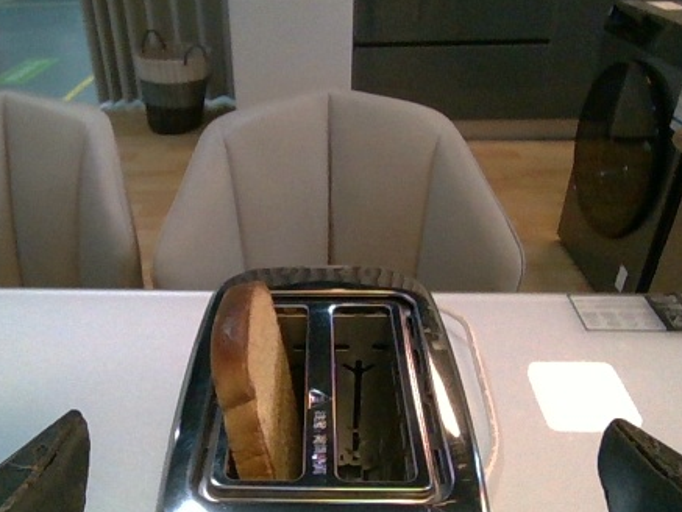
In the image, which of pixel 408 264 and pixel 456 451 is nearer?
pixel 456 451

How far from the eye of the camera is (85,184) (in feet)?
2.896

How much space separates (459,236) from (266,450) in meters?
0.618

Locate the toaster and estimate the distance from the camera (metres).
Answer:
(323, 509), 0.261 metres

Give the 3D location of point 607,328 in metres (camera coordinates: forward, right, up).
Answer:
(0.709, 0.295, -0.082)

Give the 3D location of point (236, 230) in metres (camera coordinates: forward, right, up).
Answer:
(0.873, -0.148, 0.036)

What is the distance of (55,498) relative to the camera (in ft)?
0.267

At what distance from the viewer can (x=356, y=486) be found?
27.4 centimetres

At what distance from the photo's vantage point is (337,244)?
3.035 ft

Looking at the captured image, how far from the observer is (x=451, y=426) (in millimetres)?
310

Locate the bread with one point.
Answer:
(253, 386)

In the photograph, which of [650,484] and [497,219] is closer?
[650,484]

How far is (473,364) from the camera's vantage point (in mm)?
648

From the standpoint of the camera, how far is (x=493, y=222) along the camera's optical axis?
85.0cm

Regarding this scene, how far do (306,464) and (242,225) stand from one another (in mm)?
624

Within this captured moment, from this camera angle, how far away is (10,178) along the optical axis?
930 millimetres

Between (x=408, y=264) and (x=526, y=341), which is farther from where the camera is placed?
(x=408, y=264)

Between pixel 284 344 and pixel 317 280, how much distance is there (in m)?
0.048

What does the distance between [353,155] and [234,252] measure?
219 millimetres
